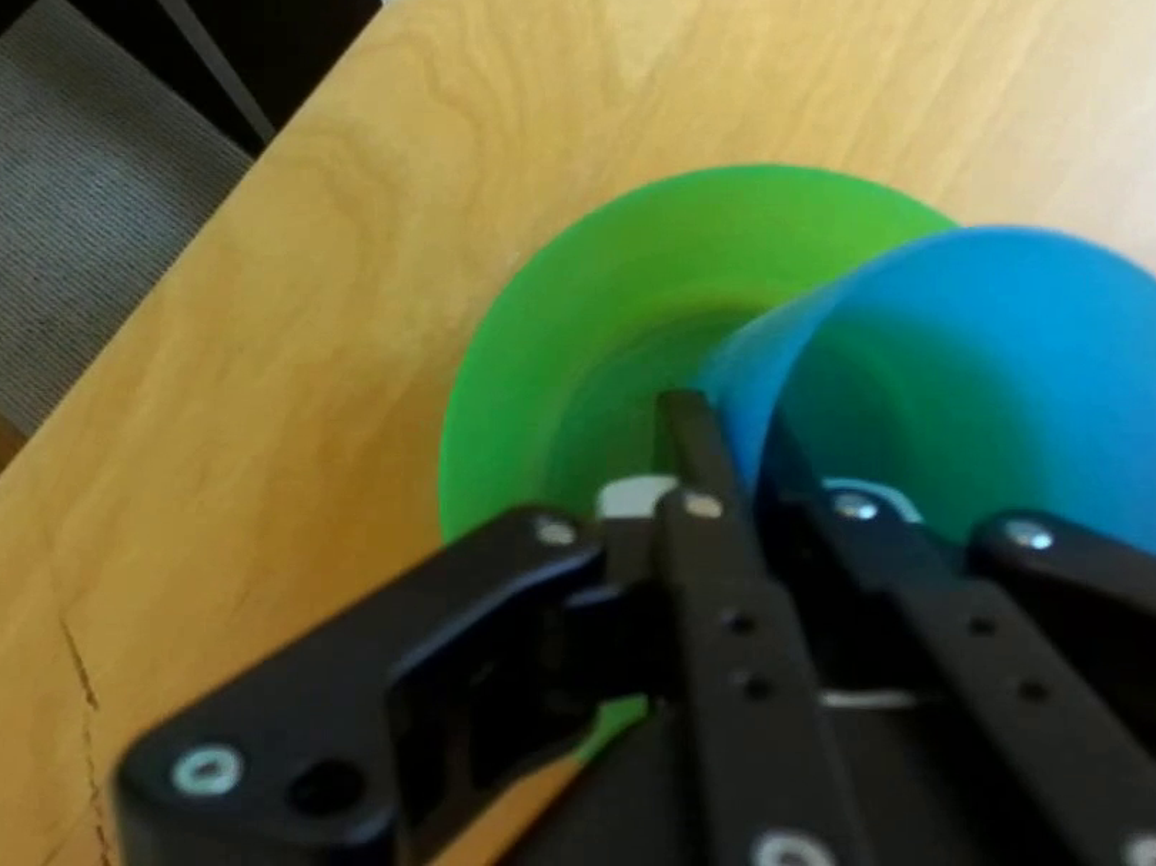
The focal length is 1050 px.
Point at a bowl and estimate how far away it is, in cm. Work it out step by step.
Location: (515, 367)
Edges: (438, 491), (827, 171)
Size in the image = sqrt((827 - 438)^2 + (491 - 171)^2) = 504 px
Physical size: about 9.4 cm
Distance from the camera = focal length * physical size / size in the image = 1050 * 9.4 / 504 = 19.6 cm
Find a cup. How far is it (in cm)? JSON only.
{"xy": [1115, 395], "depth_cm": 17.1}
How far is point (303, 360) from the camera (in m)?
0.247
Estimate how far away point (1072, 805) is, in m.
0.073
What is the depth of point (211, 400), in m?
0.247
